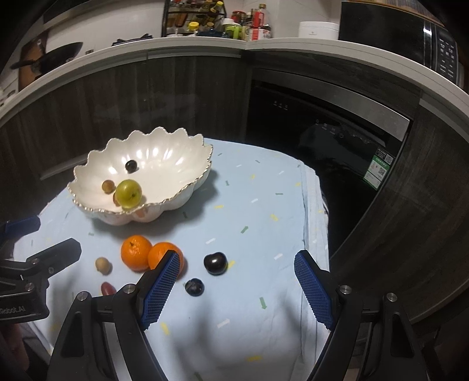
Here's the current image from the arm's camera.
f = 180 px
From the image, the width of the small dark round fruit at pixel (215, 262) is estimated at 2.7 centimeters.
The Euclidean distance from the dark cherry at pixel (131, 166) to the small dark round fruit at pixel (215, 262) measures 28.4 centimeters.
